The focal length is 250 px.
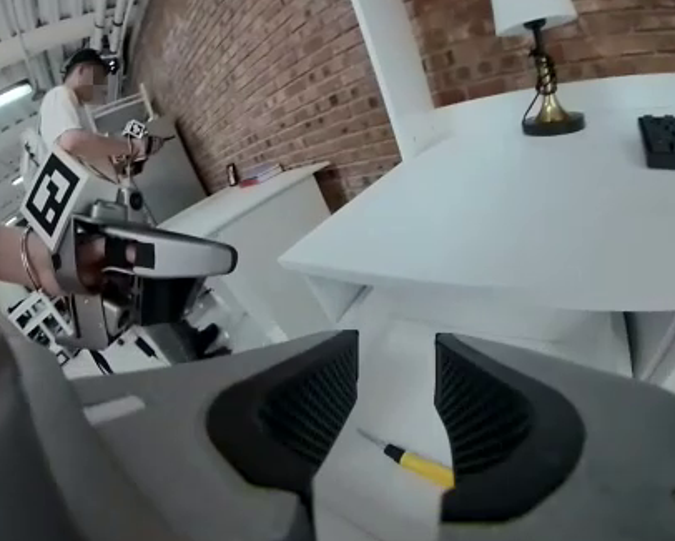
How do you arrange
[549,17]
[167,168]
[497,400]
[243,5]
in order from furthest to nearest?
[167,168] → [243,5] → [549,17] → [497,400]

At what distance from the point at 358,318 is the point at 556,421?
34.3cm

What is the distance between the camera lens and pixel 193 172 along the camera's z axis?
2037 millimetres

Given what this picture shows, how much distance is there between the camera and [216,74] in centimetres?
117.4

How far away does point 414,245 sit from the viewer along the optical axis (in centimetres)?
23.4

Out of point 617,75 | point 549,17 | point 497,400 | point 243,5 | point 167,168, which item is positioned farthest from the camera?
point 167,168

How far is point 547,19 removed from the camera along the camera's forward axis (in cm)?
18.8

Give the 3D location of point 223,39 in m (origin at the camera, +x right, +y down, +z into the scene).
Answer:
(-0.683, -1.148, 0.974)

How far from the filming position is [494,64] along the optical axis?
434 mm

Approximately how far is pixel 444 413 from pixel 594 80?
70.8 centimetres

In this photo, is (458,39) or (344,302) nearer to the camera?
(344,302)

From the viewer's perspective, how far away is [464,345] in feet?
0.28

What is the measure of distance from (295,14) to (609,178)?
112.6 cm

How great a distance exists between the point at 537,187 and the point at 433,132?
46.2cm

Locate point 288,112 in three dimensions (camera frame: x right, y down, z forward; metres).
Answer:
(-0.255, -0.703, 1.023)

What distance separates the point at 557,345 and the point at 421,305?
0.659 feet

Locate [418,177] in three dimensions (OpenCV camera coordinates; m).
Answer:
(0.132, -0.154, 0.383)

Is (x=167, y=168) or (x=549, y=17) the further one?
(x=167, y=168)

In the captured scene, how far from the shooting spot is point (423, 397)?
1.006ft

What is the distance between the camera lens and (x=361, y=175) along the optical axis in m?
0.99

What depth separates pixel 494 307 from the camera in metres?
0.28

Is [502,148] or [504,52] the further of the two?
[504,52]

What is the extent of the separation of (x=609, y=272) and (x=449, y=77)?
0.72 metres
